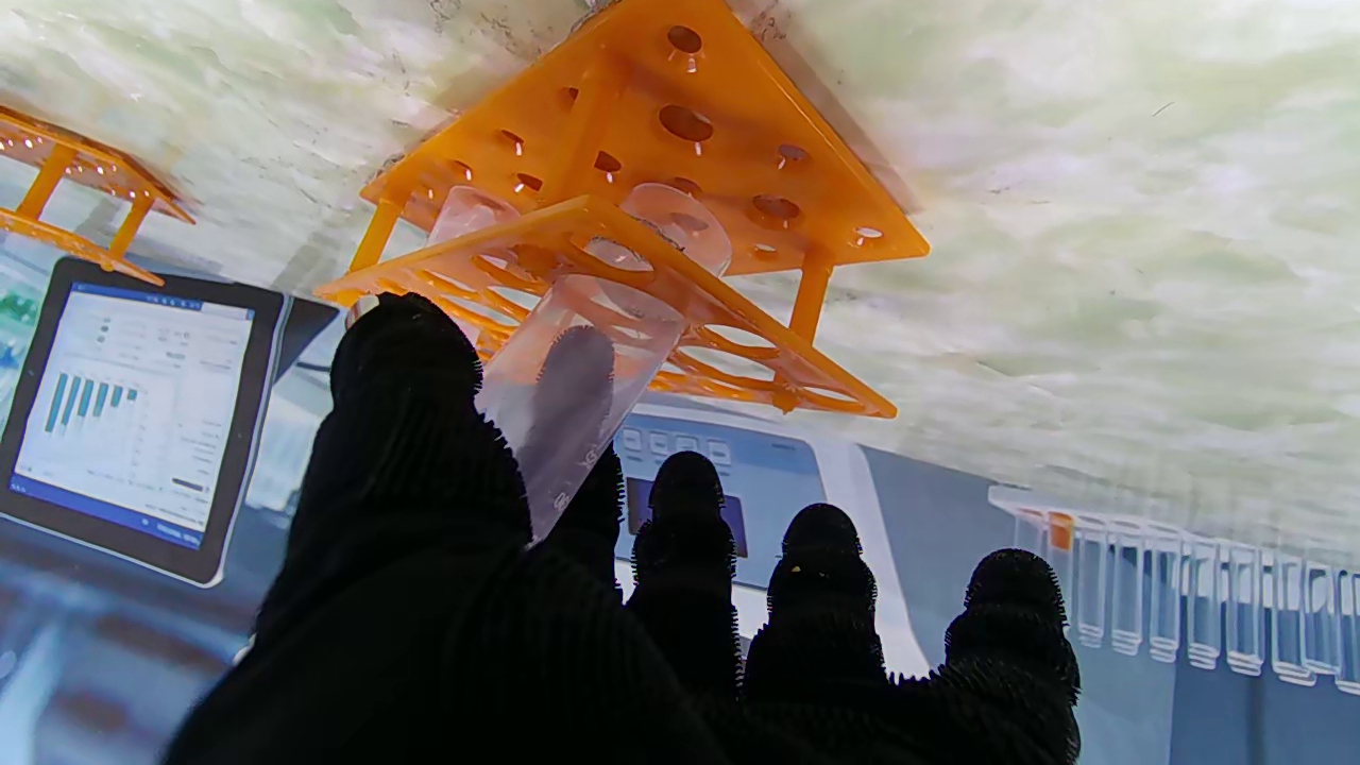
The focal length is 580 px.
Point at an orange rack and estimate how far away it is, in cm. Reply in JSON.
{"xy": [659, 102], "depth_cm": 12.6}
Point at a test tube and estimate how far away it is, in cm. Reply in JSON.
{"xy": [1126, 538], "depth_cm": 63.5}
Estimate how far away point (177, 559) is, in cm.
68.9
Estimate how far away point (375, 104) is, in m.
0.183
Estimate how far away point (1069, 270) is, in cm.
16.1
